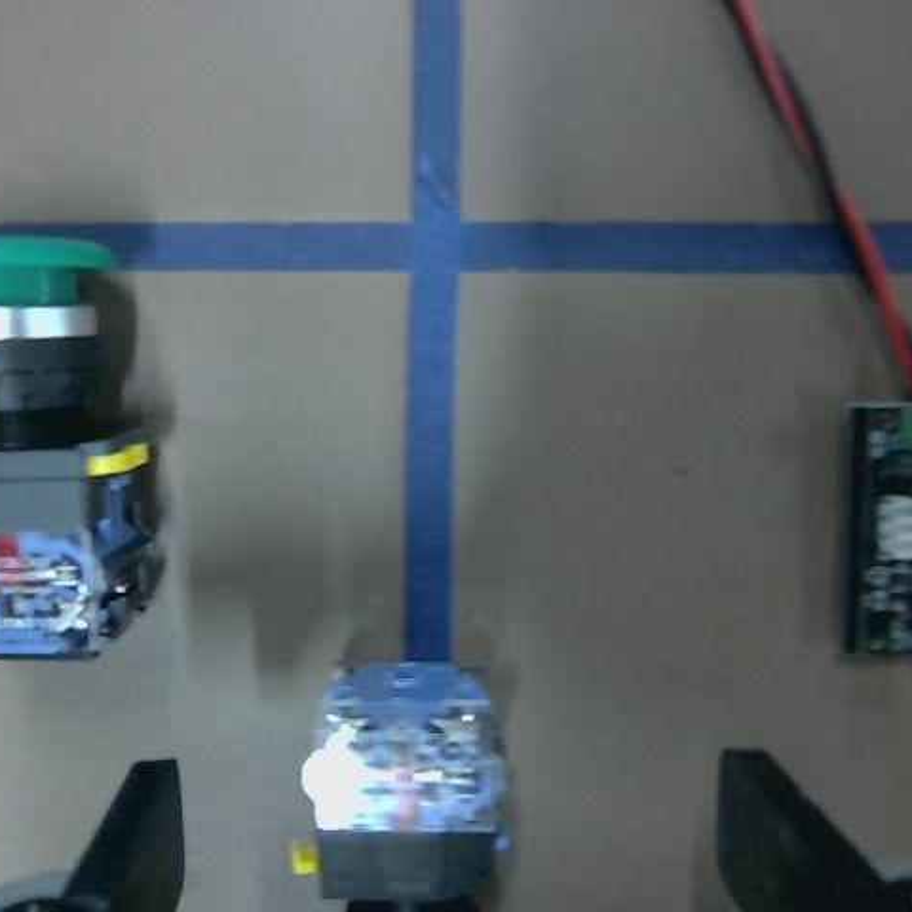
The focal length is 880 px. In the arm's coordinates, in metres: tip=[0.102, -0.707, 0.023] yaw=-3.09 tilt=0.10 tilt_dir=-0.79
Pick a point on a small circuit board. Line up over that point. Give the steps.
Small circuit board: at (911, 504)
Going straight down, the gripper lands at: (442, 775)
Offset right in the picture ≈ 0.090 m
Offset up in the picture ≈ 0.046 m
Picture right, in the arm's axes = (cos(yaw), sin(yaw)) = (cos(-3.09), sin(-3.09)) = (-0.999, -0.052)
Picture up, in the arm's axes = (-sin(yaw), cos(yaw)) = (0.052, -0.999)
Move = offset right * picture right + offset up * picture up = 0.090 * (-0.999, -0.052) + 0.046 * (0.052, -0.999) = (-0.088, -0.051) m
Goal = tip + move = (0.102, -0.707) + (-0.088, -0.051) = (0.014, -0.758) m
Length of the move = sqrt((-0.088)^2 + (-0.051)^2) = 0.102 m
Already lined up (within 0.02 m)? 0.102 >= 0.02, so no
